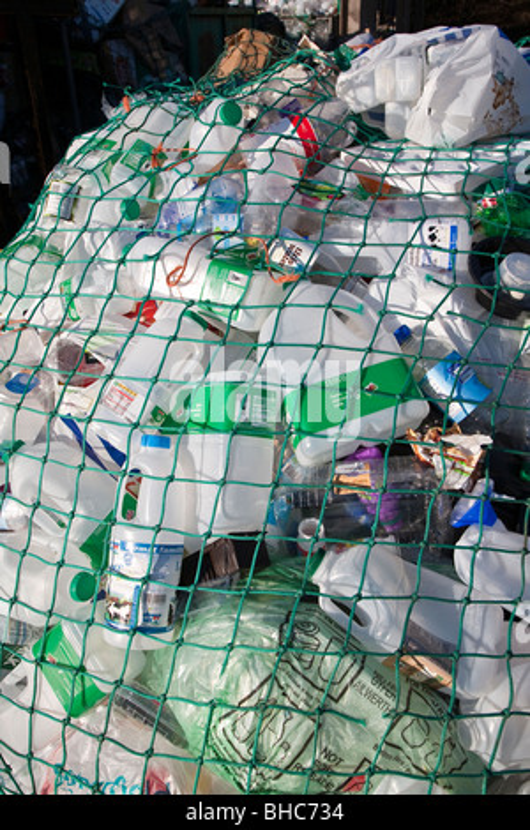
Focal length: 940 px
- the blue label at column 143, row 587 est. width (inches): 3.8
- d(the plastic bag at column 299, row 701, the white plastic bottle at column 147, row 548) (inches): 9.2
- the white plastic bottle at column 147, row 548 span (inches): 9.4
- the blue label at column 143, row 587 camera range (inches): 40.8
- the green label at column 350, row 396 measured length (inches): 6.0
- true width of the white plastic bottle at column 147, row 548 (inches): 3.2
